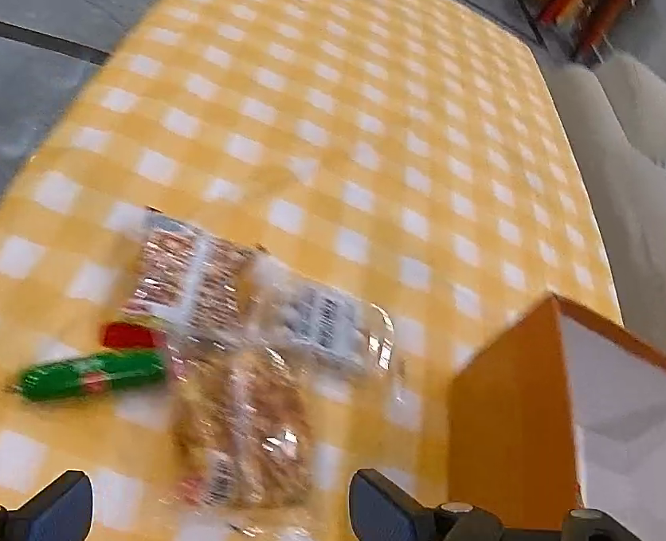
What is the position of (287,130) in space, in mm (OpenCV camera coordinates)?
(-38, -127, 528)

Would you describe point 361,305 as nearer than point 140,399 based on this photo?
No

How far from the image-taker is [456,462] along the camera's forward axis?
0.379 meters

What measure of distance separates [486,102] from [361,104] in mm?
250

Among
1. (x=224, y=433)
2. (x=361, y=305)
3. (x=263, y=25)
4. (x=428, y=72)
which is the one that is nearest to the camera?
(x=224, y=433)

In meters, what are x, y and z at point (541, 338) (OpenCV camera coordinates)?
(0.129, 0.038, 0.349)

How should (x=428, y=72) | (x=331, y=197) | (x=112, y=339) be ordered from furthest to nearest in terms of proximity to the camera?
(x=428, y=72) → (x=331, y=197) → (x=112, y=339)

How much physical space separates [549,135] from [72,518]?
843 millimetres

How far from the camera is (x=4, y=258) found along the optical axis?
0.328 m

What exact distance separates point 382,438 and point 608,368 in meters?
0.183

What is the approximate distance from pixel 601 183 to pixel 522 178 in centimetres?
43.3

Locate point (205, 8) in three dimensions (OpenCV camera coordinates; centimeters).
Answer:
(-13.1, -29.9, 61.6)

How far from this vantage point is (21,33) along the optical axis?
1088 millimetres

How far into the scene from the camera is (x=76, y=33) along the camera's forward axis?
116.1 centimetres

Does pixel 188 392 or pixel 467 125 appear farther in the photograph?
pixel 467 125

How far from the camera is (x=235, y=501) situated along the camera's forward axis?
273 millimetres

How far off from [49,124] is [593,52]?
2.717 metres

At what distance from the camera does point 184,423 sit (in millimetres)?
296

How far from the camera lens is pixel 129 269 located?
36.4 centimetres

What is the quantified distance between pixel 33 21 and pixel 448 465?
1261mm

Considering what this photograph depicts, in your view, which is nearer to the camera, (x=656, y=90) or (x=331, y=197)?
(x=331, y=197)

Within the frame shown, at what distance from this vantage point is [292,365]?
378 mm

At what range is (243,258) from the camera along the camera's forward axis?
1.212 feet
